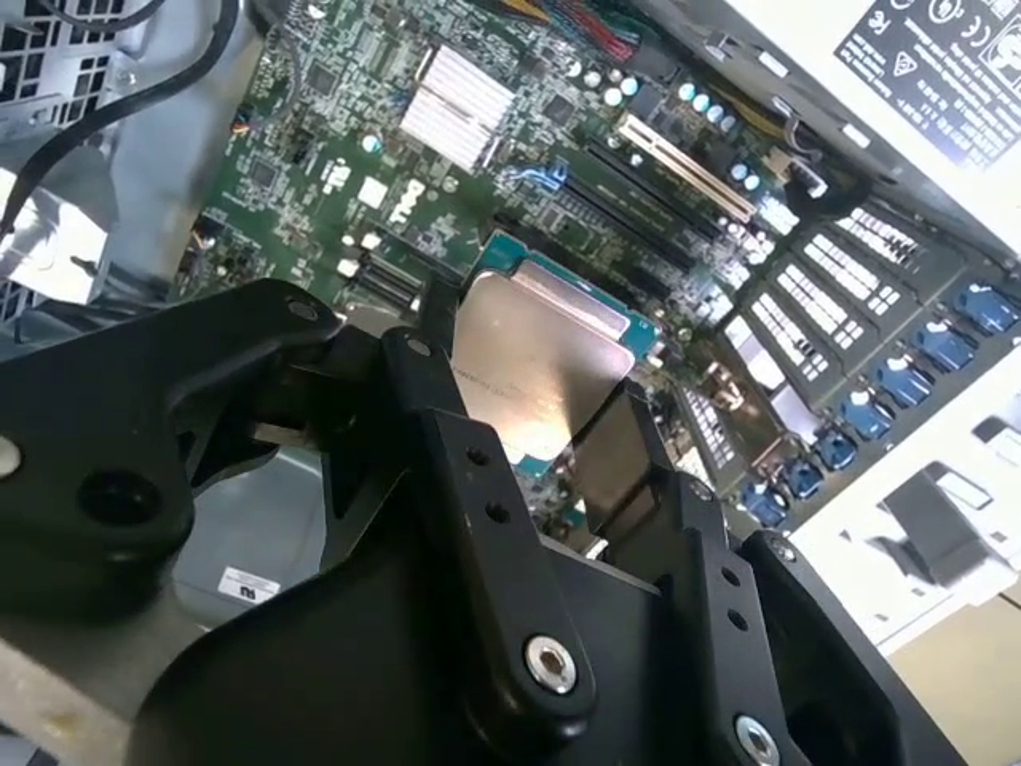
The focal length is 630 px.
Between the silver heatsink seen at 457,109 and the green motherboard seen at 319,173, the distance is 8.2 centimetres.
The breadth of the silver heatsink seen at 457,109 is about 4.3 centimetres.
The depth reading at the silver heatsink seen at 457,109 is 31.1 centimetres.
